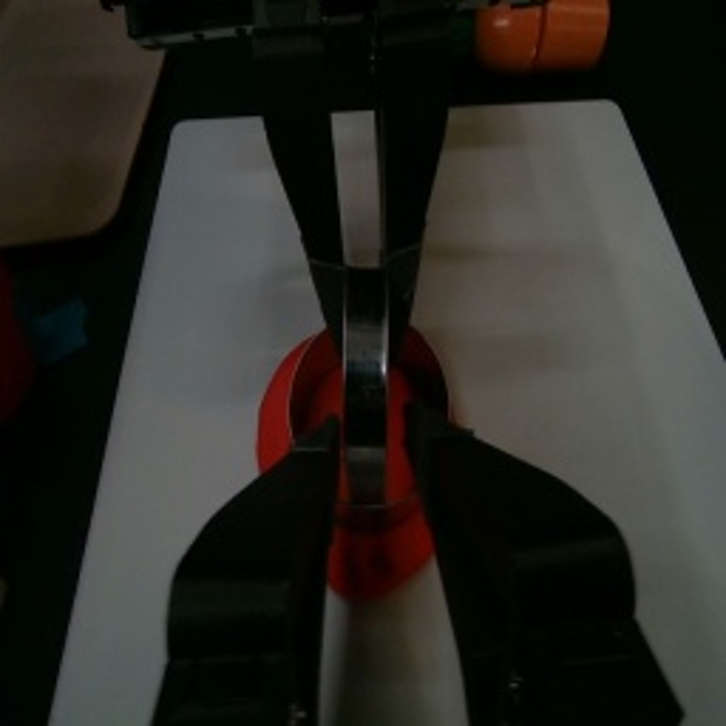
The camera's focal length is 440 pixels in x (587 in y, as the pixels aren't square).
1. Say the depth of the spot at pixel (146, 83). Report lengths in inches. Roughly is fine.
Approximately 10 inches.
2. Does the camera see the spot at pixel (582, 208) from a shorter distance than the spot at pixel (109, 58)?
yes
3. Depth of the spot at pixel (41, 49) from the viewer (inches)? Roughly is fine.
About 11 inches.
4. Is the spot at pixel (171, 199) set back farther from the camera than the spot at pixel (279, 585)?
yes
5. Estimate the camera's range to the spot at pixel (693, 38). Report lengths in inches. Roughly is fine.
About 11 inches from the camera.
